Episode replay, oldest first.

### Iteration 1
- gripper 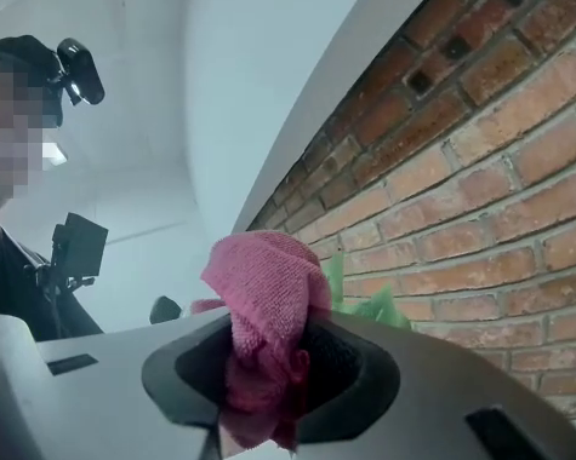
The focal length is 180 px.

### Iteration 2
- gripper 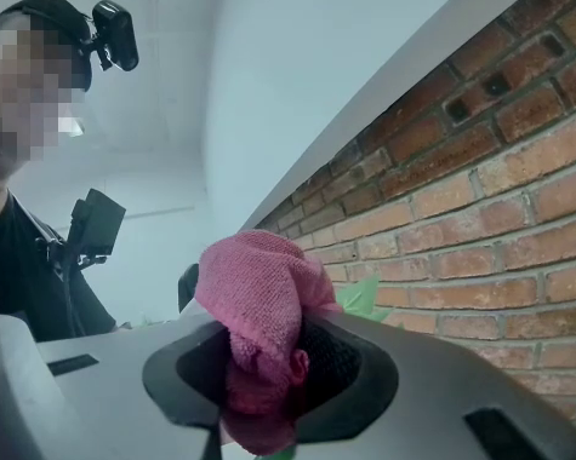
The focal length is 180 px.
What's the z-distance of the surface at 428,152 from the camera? Around 27.5 centimeters.
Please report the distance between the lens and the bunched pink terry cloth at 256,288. Around 8.3 centimeters.
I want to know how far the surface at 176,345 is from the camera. Around 5.8 centimeters.
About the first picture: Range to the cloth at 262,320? Around 7.5 centimeters.
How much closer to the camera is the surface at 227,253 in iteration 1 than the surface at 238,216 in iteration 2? 89.9 centimeters.
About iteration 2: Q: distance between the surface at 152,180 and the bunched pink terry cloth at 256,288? Around 296.8 centimeters.
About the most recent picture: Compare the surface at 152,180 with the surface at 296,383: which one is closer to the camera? The surface at 296,383.
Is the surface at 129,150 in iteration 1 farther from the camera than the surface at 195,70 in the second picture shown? Yes.
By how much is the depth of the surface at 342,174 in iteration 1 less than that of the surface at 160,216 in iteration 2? 176.0 centimeters.
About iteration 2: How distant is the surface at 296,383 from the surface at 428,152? Around 38.7 centimeters.
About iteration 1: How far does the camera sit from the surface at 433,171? Around 24.3 centimeters.
